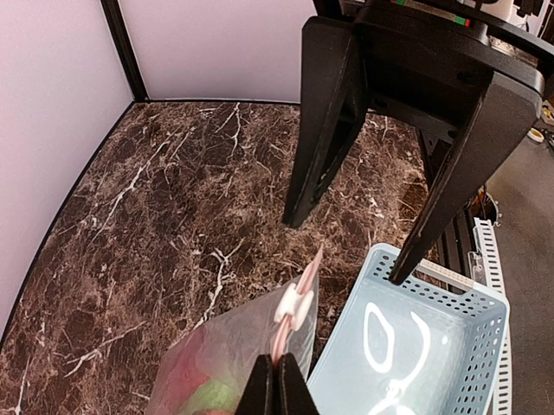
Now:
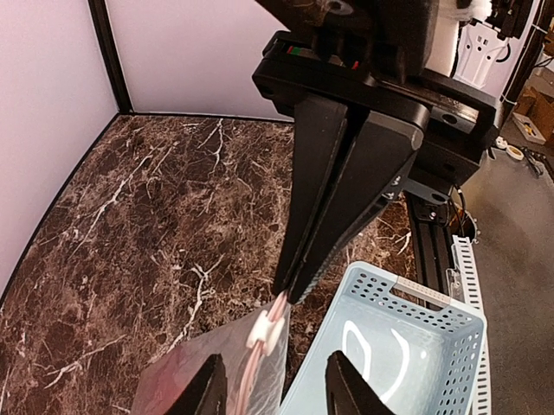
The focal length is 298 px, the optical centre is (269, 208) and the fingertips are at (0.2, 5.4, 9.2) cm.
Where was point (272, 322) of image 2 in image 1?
[300, 294]
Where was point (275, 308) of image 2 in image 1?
[304, 280]
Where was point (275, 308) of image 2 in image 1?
[304, 280]
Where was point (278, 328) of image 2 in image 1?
[307, 301]
